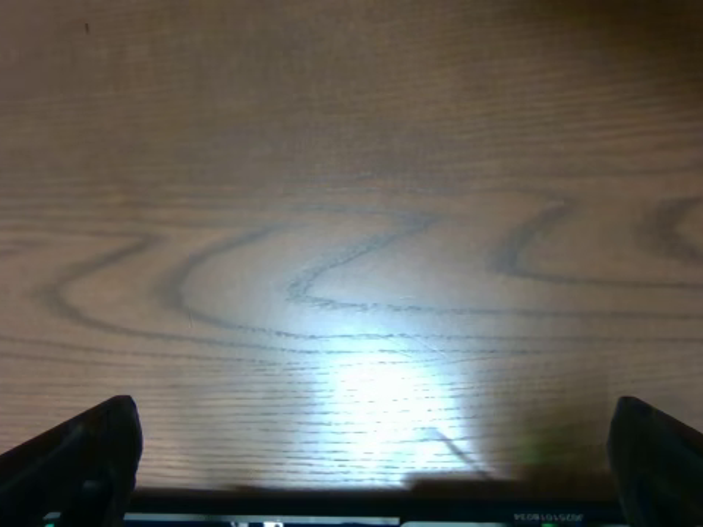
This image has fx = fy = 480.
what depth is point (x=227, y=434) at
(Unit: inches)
14.4 in
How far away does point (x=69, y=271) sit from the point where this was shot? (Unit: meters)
0.362 m
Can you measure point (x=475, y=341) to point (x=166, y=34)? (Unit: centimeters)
29.0 cm
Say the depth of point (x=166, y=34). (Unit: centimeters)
31.6 cm
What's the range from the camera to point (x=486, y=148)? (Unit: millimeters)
295 mm
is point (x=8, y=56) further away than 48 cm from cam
No
